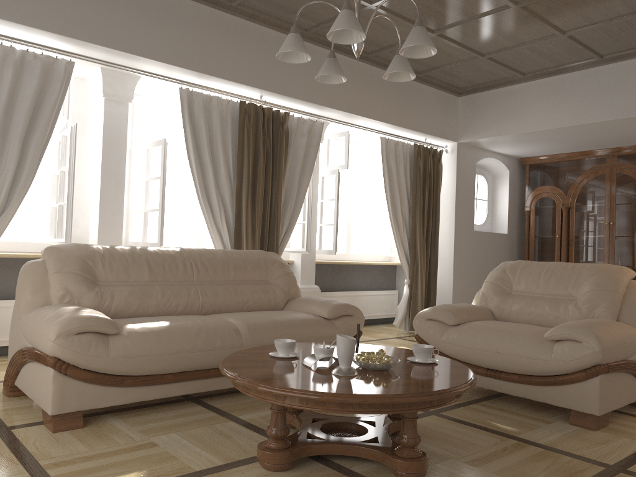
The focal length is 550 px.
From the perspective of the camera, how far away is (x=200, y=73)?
443 cm

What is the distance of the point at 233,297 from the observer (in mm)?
3824

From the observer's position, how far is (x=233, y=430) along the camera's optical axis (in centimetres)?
274

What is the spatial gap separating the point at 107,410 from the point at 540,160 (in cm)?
633

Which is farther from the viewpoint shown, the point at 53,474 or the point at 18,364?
the point at 18,364

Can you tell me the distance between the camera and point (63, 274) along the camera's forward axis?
10.4 feet

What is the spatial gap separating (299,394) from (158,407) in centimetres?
140

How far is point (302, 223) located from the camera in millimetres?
5820

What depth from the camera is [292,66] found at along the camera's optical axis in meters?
5.03

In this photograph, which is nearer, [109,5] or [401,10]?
[109,5]

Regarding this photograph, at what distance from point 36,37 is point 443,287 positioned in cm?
499

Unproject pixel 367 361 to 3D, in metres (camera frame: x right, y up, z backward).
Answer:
(0.22, -0.55, -2.48)

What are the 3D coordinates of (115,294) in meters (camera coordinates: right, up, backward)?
(-1.22, -0.33, -3.30)

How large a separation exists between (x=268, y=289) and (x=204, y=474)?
6.38 ft

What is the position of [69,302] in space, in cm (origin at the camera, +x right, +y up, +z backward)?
(-142, -36, -315)

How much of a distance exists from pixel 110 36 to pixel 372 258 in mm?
4279

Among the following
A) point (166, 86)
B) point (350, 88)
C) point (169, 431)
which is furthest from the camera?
point (350, 88)

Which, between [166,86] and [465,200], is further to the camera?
[465,200]

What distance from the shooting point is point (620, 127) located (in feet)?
18.5

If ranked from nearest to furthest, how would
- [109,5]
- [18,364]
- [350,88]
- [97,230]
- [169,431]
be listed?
1. [169,431]
2. [18,364]
3. [109,5]
4. [97,230]
5. [350,88]

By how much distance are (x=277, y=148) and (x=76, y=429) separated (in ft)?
10.1

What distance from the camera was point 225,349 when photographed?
3172 mm

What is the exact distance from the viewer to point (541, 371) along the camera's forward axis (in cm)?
316
